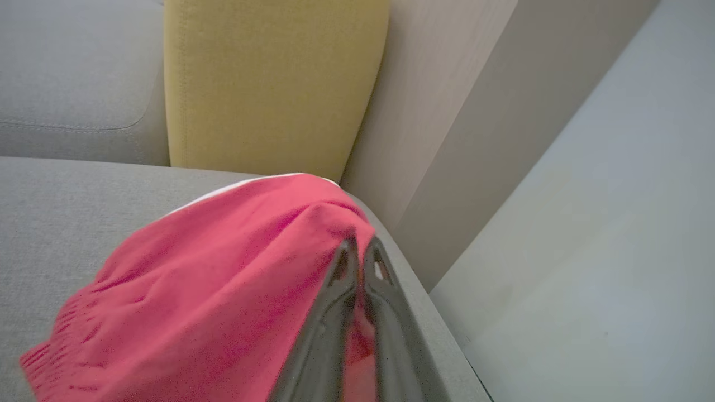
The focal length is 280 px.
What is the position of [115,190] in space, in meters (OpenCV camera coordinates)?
(-0.246, -0.034, 0.271)

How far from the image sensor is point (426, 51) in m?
0.360

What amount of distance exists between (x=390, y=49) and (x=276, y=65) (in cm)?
17.8

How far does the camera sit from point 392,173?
43.1cm

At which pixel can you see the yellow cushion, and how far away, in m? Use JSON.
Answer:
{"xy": [268, 84], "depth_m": 0.375}

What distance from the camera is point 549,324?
16.94 inches

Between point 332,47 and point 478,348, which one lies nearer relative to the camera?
point 332,47

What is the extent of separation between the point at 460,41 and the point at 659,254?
13.99 inches

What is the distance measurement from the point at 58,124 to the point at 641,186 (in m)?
0.791

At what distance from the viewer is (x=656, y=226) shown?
32.3cm

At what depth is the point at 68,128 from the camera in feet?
1.219

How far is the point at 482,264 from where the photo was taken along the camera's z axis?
20.92 inches

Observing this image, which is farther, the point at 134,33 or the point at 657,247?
the point at 134,33

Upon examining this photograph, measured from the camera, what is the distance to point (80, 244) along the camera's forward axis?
0.208m

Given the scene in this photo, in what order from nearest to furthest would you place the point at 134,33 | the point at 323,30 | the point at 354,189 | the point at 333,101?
1. the point at 323,30
2. the point at 333,101
3. the point at 354,189
4. the point at 134,33

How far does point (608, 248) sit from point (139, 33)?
3.682 feet

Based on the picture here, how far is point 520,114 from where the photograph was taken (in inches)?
14.23

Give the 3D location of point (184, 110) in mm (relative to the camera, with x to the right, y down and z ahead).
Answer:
(-246, -160, 384)

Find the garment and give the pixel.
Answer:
(223, 290)
